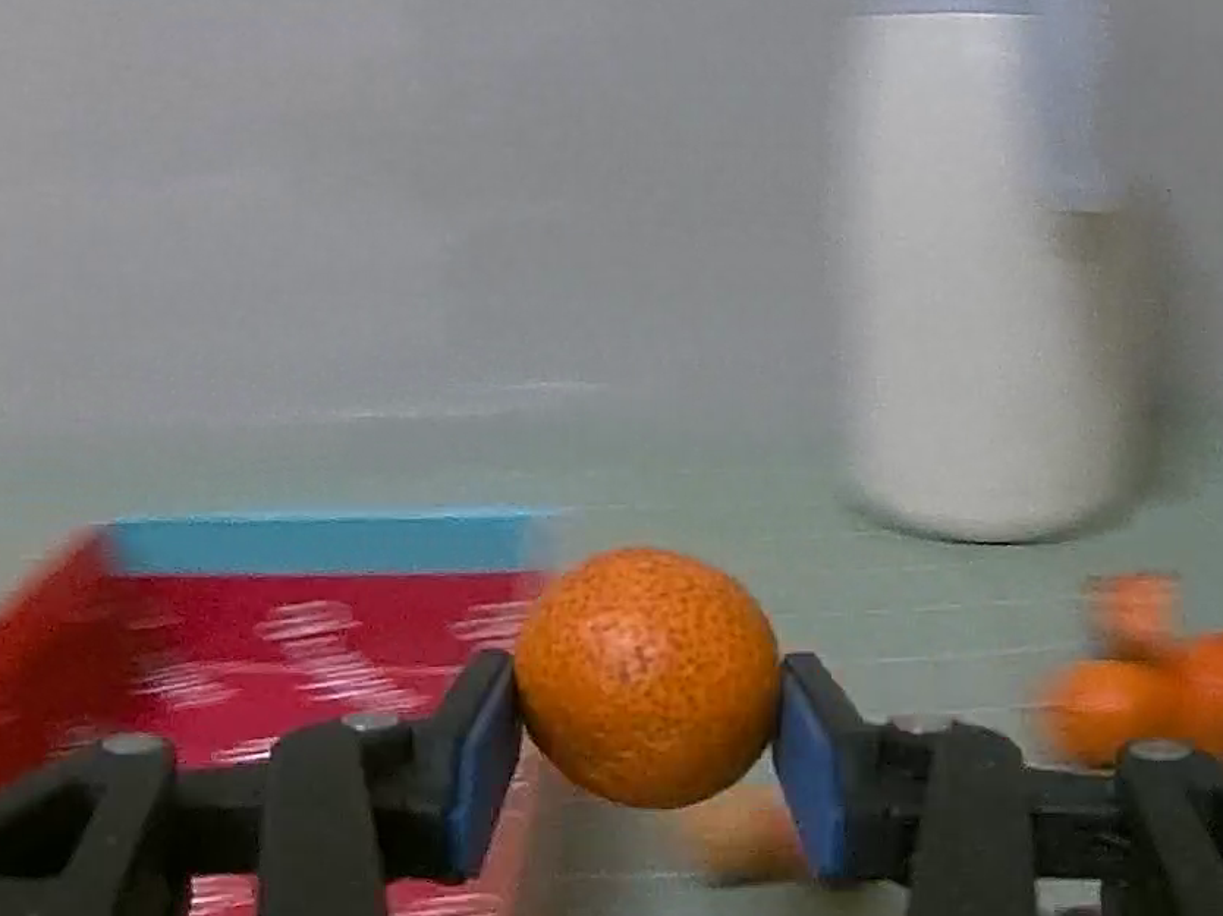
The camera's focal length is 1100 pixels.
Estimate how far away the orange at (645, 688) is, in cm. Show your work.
True size ≈ 3.5 cm
Edges: (645, 548), (645, 806)
Apparent size = 806 − 548 = 258 px
Distance from the camera = focal length × true size / apparent size = 1100 × 3.5 / 258 = 14.9 cm
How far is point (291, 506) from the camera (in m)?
0.521
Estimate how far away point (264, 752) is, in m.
0.310
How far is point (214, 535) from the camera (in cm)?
34.7
